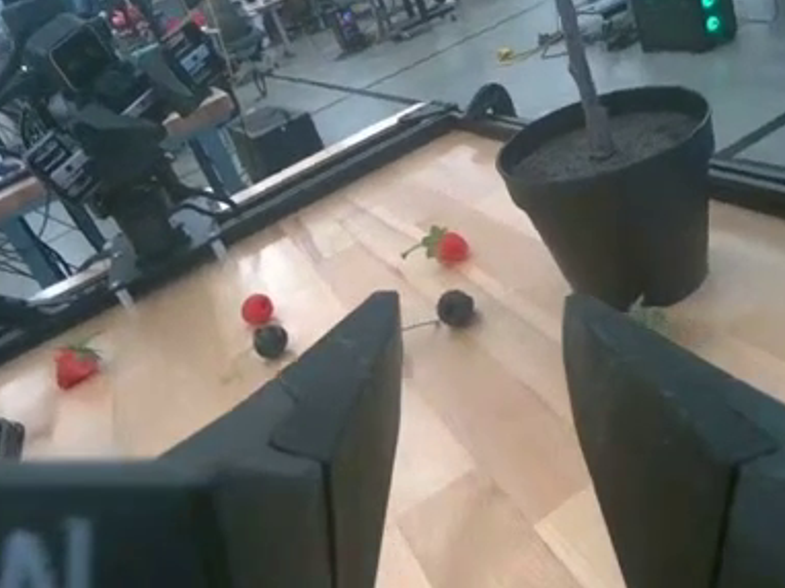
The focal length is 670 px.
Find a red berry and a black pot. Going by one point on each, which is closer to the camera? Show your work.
Red berry: at (257, 307), depth ≈ 54.8 cm
Black pot: at (619, 218), depth ≈ 34.1 cm
Depths: 34.1 < 54.8
Closer: black pot
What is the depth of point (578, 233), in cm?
35.7
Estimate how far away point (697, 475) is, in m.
0.062
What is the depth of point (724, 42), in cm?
276.0
